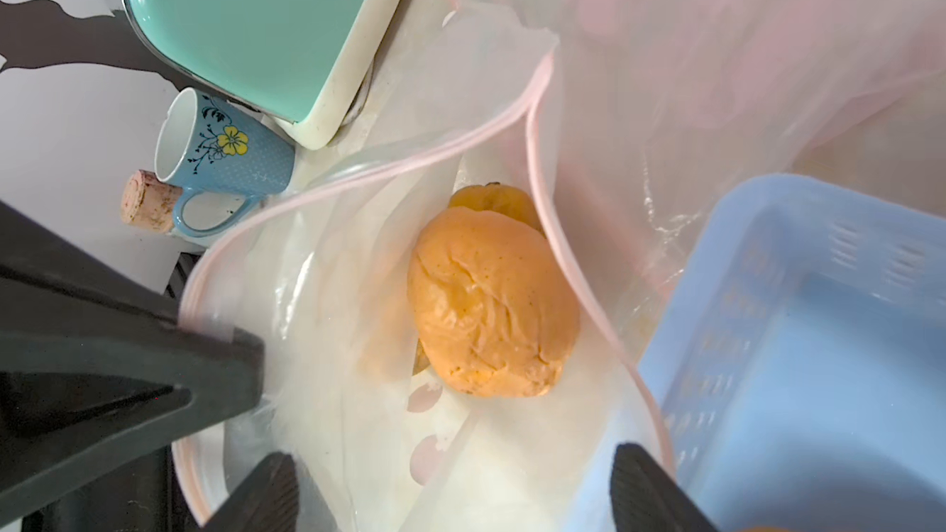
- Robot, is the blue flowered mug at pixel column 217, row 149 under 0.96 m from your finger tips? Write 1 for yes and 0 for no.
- 1
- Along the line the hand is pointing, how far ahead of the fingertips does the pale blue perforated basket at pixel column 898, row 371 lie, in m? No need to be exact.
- Roughly 0.07 m ahead of the tips.
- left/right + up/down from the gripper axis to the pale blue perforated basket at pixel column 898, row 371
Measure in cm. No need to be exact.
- Go 16 cm right and 4 cm down.
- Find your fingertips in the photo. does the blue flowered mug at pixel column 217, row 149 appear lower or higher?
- The blue flowered mug at pixel column 217, row 149 is higher in the photo.
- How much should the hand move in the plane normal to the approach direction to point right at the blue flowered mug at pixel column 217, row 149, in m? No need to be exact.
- It's 0.21 m left and 0.05 m down.
